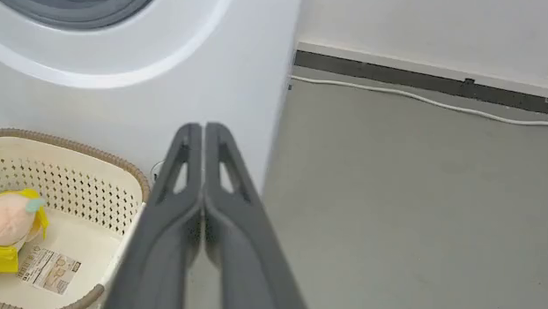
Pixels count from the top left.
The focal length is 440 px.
### Which lies at a shorter distance from the camera: pixel (59,86) or pixel (320,62)?
[A] pixel (320,62)
[B] pixel (59,86)
[B] pixel (59,86)

### How far into the scene is pixel (346,53), counting from the camera?
[A] 21.5 cm
[B] 62.3 cm
[C] 36.6 cm
[D] 106.1 cm
[D] 106.1 cm

### I'd like the distance from the camera to pixel (401,56).
[A] 160.3 cm
[B] 45.1 cm
[C] 105.0 cm
[D] 68.8 cm
[C] 105.0 cm

### Please verify whether the lens is less than 50 cm from pixel (304,222).
[A] No
[B] Yes
[A] No

### How far does pixel (193,7) lie from the point of view of this shot?
[A] 24.2 cm
[B] 46.8 cm
[B] 46.8 cm

### In this picture, how far from the camera is pixel (336,256)?
[A] 51.5 cm
[B] 72.8 cm
[B] 72.8 cm

